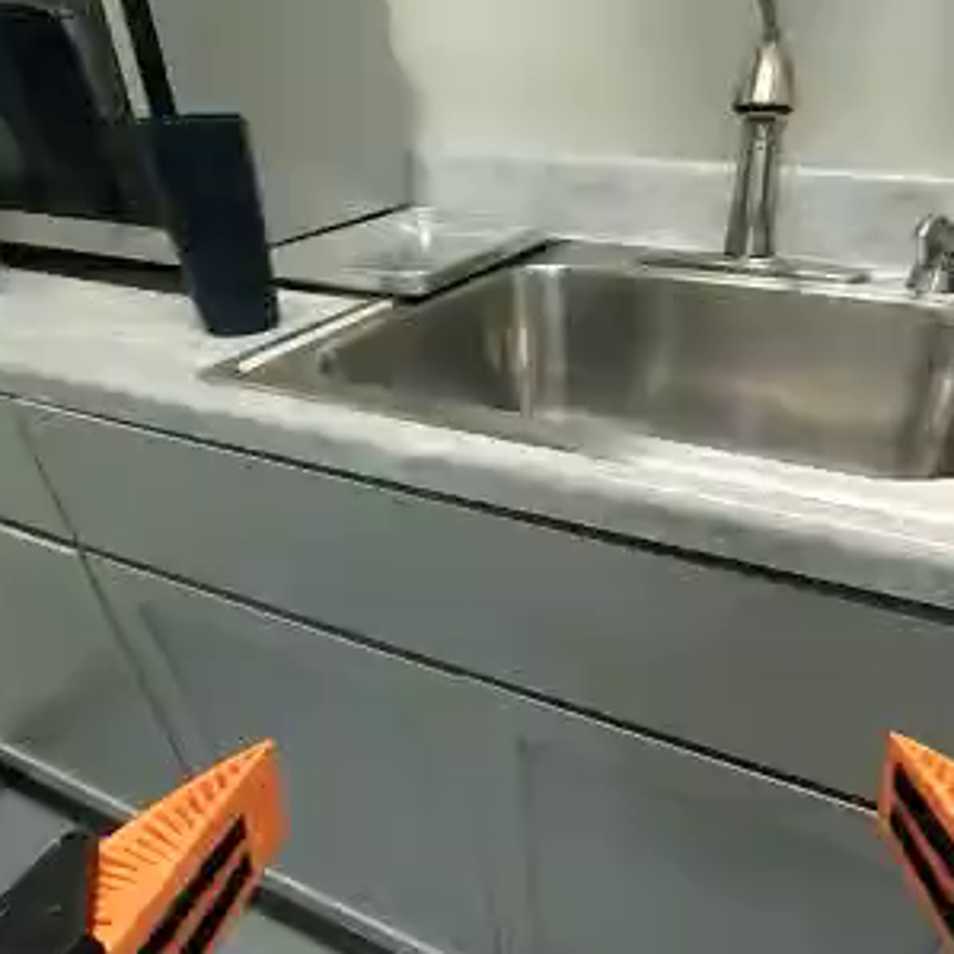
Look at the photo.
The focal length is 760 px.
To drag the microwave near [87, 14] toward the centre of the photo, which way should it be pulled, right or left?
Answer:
right
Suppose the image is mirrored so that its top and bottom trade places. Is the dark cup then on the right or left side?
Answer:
left
